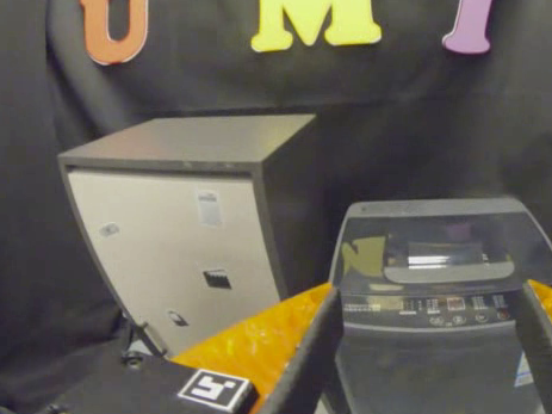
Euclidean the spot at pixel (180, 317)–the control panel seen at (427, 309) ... 17 inches.
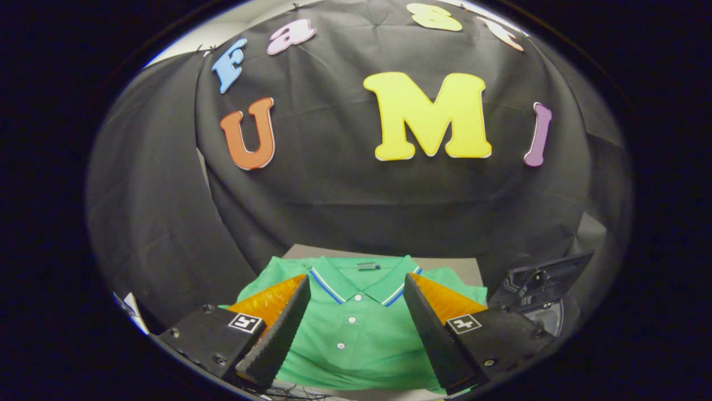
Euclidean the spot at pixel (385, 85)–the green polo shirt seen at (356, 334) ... 24 inches.
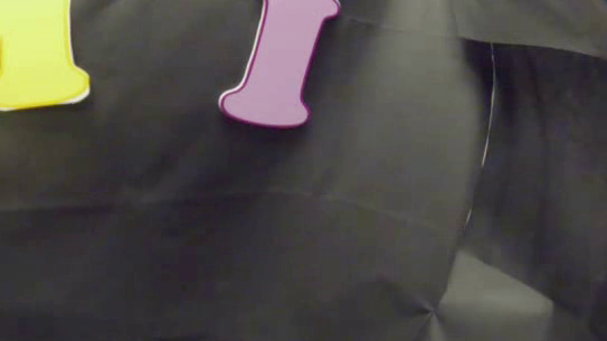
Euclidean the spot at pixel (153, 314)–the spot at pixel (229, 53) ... 21 inches.
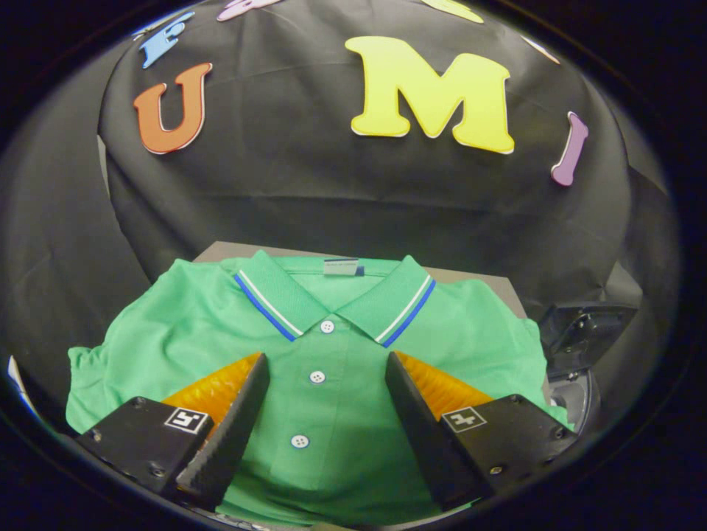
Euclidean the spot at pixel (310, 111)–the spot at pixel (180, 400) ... 21 inches.
